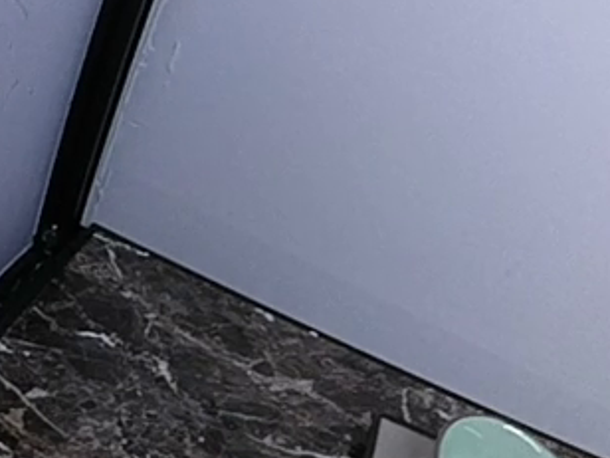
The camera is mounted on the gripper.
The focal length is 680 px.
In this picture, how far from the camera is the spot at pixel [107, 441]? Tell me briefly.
The spot at pixel [107, 441] appears at a camera distance of 37cm.
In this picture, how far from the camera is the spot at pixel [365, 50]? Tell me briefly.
The spot at pixel [365, 50] appears at a camera distance of 48cm.
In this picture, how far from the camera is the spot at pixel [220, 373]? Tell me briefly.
The spot at pixel [220, 373] appears at a camera distance of 46cm.
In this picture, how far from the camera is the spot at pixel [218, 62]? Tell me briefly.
The spot at pixel [218, 62] appears at a camera distance of 50cm.
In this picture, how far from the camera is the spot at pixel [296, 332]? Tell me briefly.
The spot at pixel [296, 332] appears at a camera distance of 54cm.
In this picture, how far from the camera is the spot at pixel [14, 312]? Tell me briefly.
The spot at pixel [14, 312] appears at a camera distance of 42cm.
